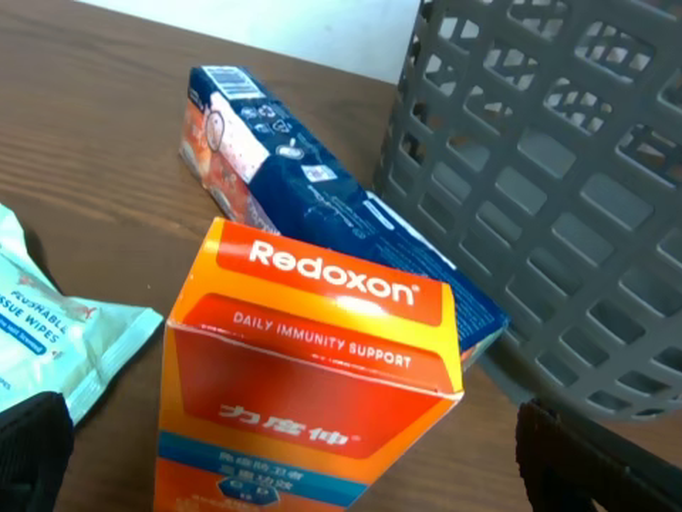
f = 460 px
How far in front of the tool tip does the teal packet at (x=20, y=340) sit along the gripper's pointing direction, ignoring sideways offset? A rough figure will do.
9 cm

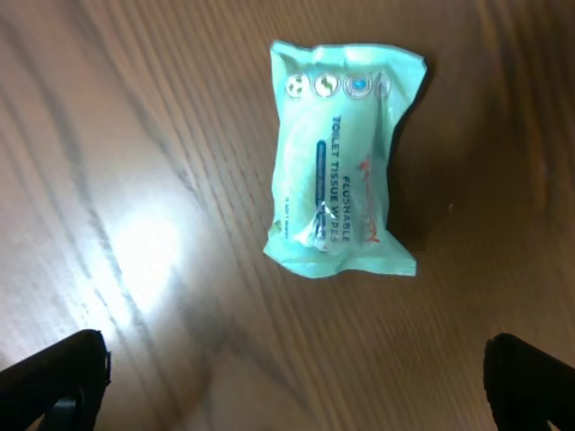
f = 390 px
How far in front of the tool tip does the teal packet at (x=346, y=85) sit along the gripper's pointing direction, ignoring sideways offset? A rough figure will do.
12 cm

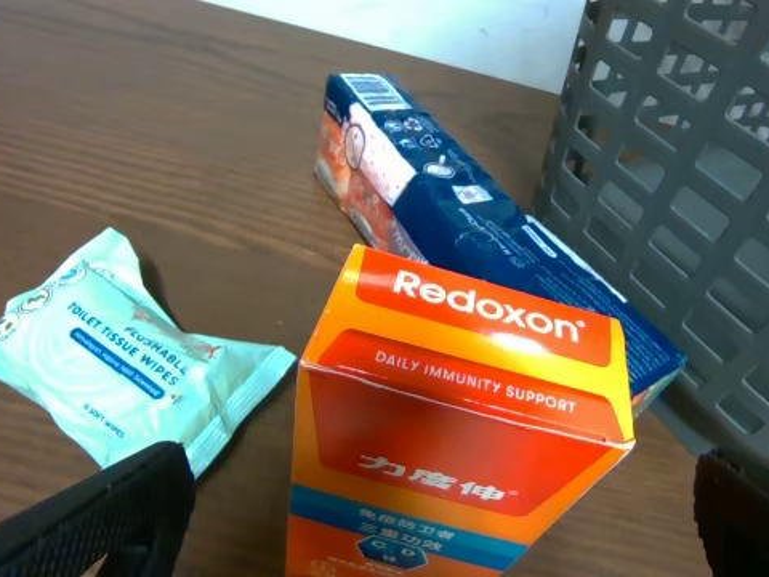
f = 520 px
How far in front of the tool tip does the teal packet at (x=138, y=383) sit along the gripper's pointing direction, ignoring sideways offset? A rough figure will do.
9 cm

